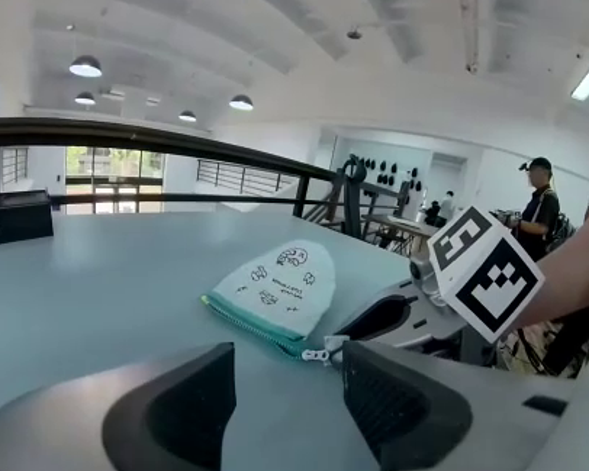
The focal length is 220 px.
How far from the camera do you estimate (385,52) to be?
3.286m

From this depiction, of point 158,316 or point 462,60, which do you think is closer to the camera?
point 158,316

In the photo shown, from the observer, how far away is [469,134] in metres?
2.981

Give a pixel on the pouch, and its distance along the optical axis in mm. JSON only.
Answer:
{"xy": [277, 289], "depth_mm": 294}

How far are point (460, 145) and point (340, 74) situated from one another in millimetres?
2864

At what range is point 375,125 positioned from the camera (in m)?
3.946

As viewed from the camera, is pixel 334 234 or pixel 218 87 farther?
pixel 218 87

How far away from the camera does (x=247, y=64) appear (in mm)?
4405

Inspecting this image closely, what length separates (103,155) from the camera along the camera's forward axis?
14.791 ft

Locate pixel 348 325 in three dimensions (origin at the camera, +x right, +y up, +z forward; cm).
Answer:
(6.0, -9.9, 22.9)

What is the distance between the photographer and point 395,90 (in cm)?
357.3

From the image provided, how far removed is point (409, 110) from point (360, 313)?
4568 millimetres

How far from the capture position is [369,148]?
476.1 centimetres

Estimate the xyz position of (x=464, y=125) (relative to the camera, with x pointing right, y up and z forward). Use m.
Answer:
(2.922, 1.896, 2.995)

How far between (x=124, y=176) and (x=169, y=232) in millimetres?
6549

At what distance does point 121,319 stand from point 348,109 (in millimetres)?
5006

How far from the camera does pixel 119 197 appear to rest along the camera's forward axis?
0.627 m

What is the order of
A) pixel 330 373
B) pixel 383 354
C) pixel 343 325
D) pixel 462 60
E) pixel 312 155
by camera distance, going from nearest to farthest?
1. pixel 383 354
2. pixel 330 373
3. pixel 343 325
4. pixel 462 60
5. pixel 312 155
